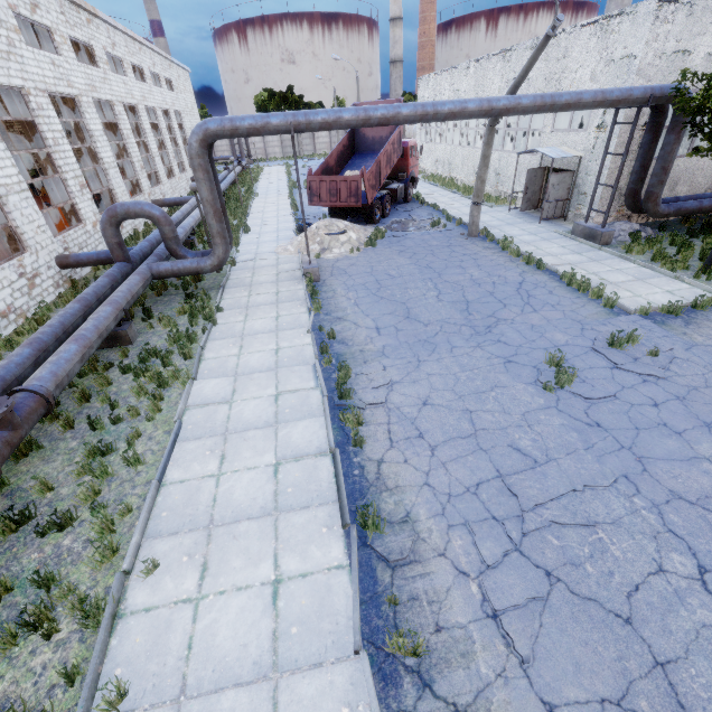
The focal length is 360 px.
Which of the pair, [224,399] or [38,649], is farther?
[224,399]

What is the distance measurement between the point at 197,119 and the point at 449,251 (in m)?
43.9

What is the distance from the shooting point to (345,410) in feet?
23.0

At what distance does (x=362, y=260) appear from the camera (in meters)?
15.4

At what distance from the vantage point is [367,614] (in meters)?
4.40

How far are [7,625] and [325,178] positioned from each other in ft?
59.8

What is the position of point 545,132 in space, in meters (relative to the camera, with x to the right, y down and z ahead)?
(10.04, -11.85, 19.02)

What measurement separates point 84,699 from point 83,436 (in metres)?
4.91

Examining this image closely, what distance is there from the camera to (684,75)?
10.9 meters

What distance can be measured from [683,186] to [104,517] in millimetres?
24524

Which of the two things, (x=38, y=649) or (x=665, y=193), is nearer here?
(x=38, y=649)

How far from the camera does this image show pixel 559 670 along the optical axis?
3860mm

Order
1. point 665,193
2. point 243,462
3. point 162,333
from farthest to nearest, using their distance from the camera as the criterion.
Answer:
point 665,193, point 162,333, point 243,462

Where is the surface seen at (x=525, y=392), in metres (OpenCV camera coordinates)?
(3.60, 0.77, 7.63)

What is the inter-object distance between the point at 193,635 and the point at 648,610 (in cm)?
545

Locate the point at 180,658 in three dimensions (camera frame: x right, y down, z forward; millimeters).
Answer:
(-2030, 3501, 4139)

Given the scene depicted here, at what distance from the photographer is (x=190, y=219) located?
1864cm

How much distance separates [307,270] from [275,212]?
46.4 ft

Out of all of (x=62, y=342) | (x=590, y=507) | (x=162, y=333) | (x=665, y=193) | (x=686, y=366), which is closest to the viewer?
(x=590, y=507)

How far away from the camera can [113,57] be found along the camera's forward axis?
24.1m

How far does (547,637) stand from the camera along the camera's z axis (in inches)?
161

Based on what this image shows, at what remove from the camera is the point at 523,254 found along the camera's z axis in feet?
47.8

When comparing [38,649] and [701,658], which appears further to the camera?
[38,649]
